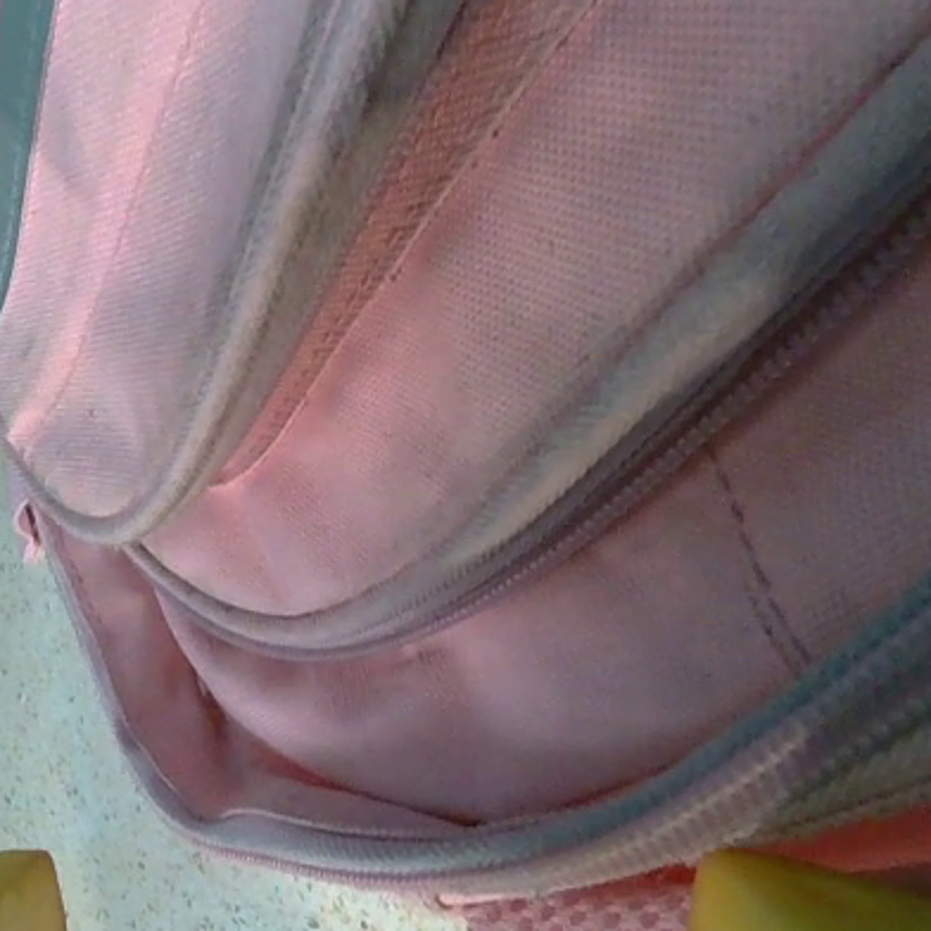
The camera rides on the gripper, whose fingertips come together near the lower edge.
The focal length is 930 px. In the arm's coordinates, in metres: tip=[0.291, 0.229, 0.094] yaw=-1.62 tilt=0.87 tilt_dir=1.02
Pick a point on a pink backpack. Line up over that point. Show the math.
Pink backpack: at (552, 400)
Going straight down, the gripper lands at: (522, 834)
Gap right in the picture: about 0.004 m
Gap up in the picture: about 0.050 m
Picture right, in the arm's axes = (cos(yaw), sin(yaw)) = (cos(-1.62), sin(-1.62)) = (-0.049, -0.999)
Picture up, in the arm's axes = (-sin(yaw), cos(yaw)) = (0.999, -0.049)
Move = gap right * picture right + gap up * picture up = 0.004 * (-0.049, -0.999) + 0.050 * (0.999, -0.049) = (0.050, -0.006) m
New position = tip + move = (0.291, 0.229) + (0.050, -0.006) = (0.341, 0.223) m
Distance to move = sqrt(0.050^2 + (-0.006)^2) = 0.050 m
Lined up before the move (within 0.02 m)? 0.050 >= 0.02, so no
